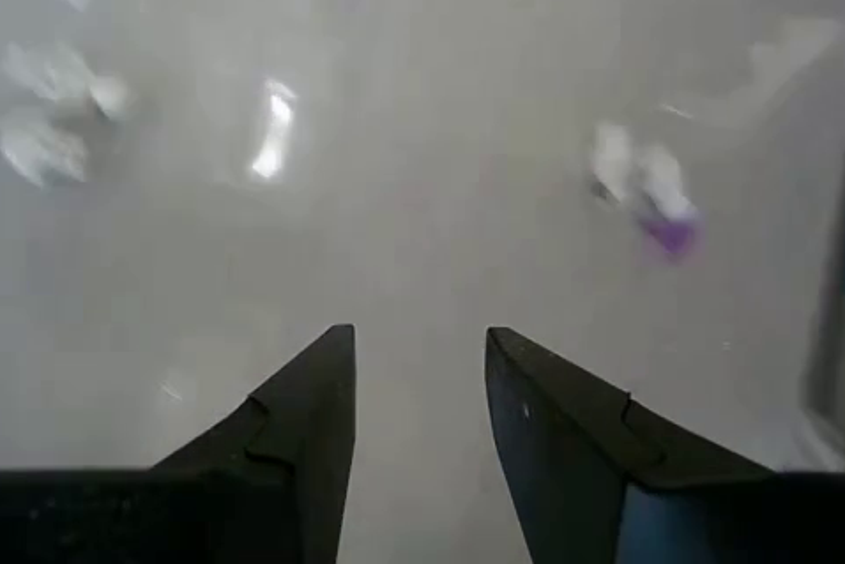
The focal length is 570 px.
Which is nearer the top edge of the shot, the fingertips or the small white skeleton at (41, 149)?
the small white skeleton at (41, 149)
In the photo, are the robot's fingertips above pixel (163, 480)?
yes
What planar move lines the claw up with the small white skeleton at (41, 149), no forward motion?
left by 113 mm / up by 25 mm
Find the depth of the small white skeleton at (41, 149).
around 177 mm
